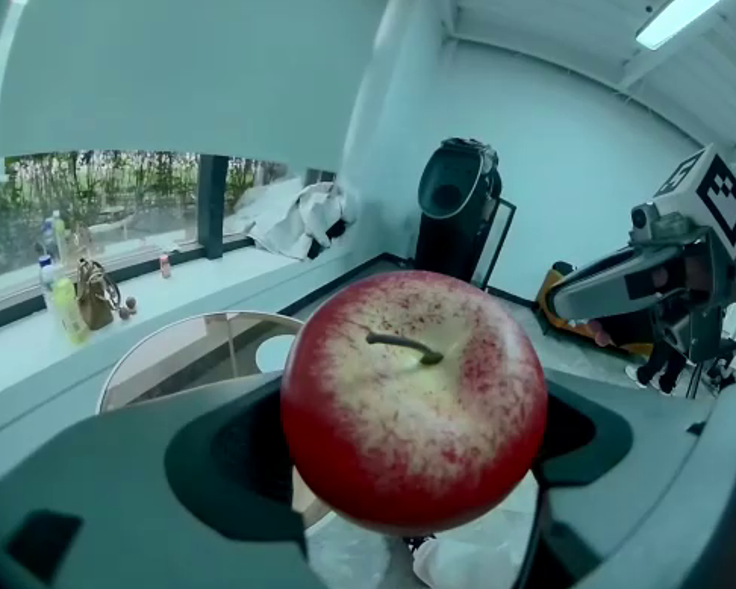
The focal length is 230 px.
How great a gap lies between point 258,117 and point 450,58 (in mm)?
2612

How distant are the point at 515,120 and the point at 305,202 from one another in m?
2.47

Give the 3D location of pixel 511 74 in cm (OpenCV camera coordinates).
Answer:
(155.4, -252.4, 157.4)

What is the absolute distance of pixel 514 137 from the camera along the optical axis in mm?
1868

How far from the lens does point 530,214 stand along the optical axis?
6.920 ft

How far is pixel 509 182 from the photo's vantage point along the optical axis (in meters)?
2.09

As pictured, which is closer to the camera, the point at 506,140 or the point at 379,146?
the point at 379,146

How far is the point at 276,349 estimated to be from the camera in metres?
0.65

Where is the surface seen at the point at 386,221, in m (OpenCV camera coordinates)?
(0.216, -0.884, 2.687)

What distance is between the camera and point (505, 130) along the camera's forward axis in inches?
74.14

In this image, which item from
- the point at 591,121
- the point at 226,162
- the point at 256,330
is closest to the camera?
the point at 256,330

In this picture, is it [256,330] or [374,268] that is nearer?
[256,330]

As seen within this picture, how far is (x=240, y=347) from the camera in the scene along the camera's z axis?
26.96 inches

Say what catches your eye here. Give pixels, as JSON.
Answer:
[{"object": "red apple", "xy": [415, 397]}]

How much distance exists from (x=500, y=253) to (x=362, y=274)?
165.5cm

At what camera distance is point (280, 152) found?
45.20 inches

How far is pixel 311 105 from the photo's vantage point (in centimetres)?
112.8

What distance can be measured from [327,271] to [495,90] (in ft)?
9.06
